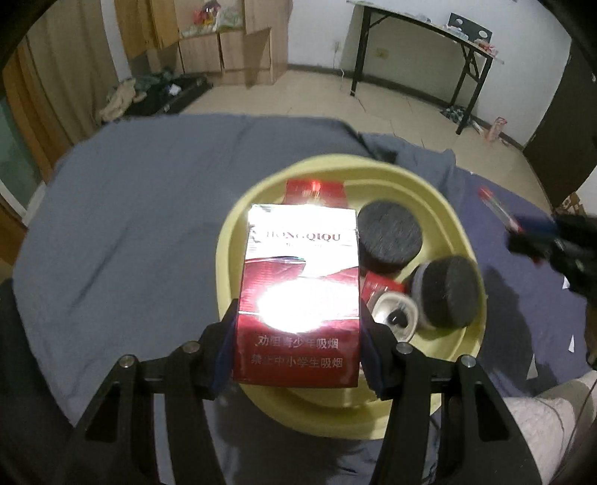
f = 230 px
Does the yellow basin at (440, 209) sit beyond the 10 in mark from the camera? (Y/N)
N
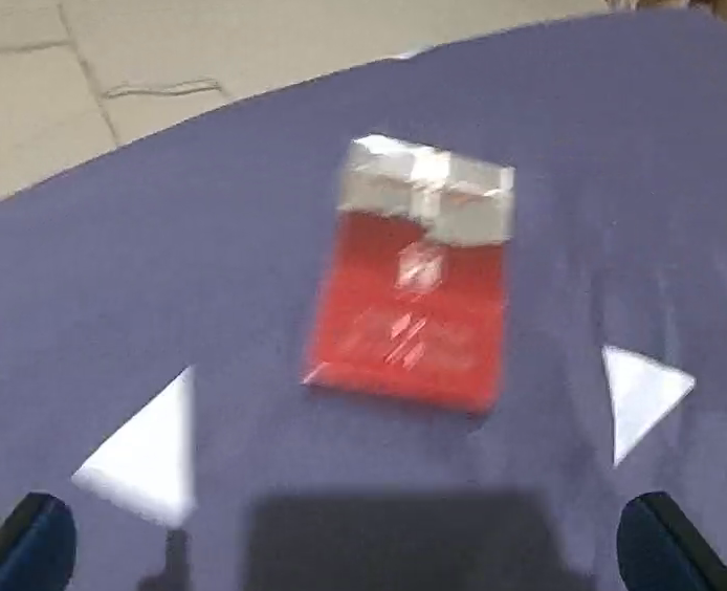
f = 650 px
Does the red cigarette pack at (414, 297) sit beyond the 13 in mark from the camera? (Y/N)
N
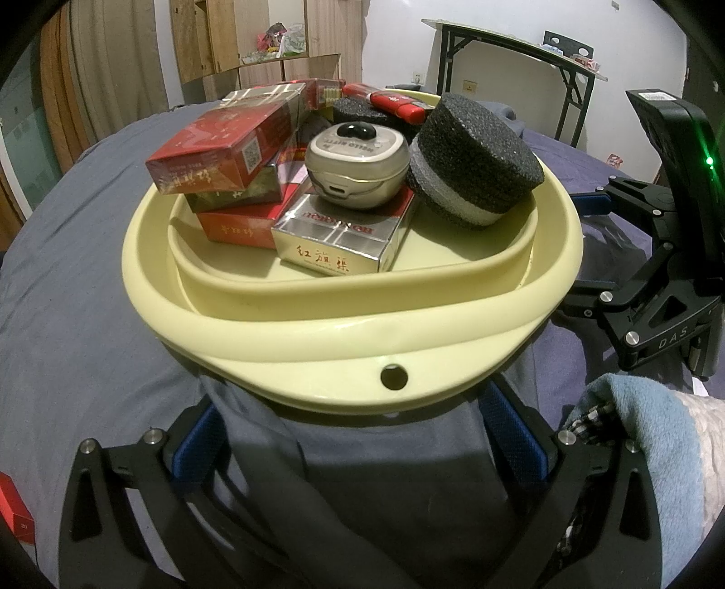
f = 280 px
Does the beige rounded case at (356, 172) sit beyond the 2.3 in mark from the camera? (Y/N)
Y
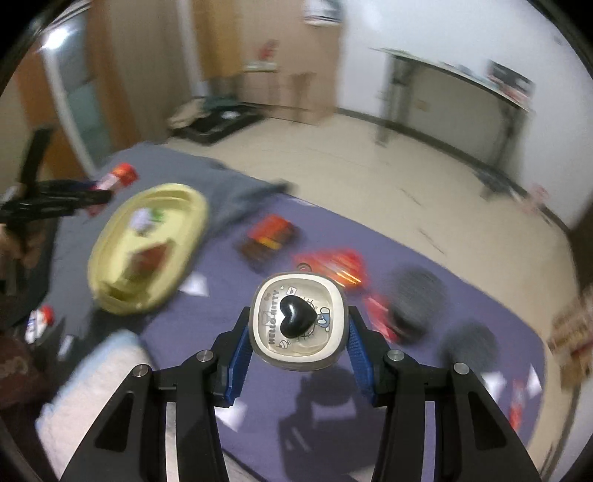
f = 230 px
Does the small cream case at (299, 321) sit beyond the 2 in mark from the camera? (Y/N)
Y
